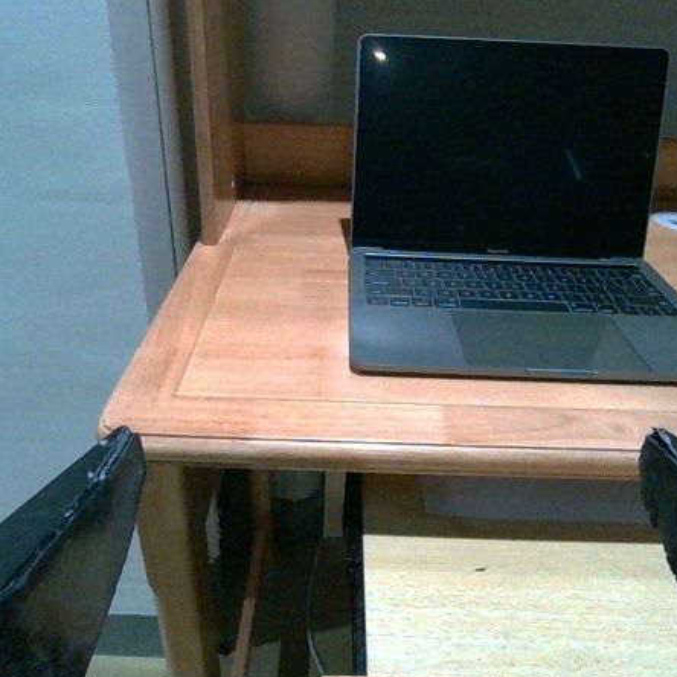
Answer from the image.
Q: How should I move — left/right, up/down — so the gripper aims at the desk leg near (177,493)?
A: 118 millimeters to the left / 231 millimeters down
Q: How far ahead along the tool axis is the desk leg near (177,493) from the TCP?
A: 219 millimeters
